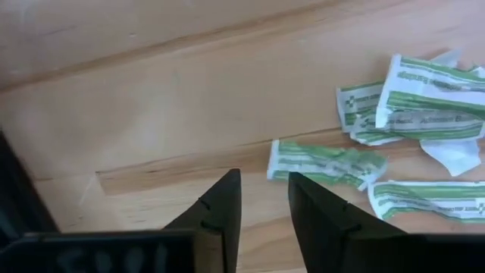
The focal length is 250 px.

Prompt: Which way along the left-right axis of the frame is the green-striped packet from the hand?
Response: Right

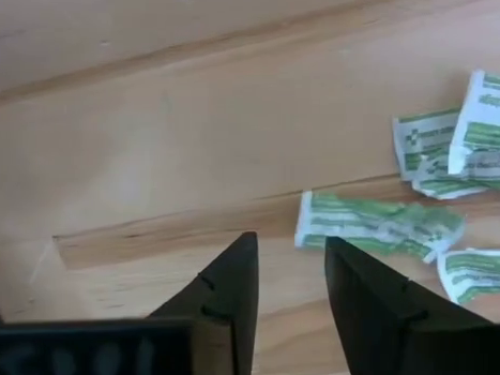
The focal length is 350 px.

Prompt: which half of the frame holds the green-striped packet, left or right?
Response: Right

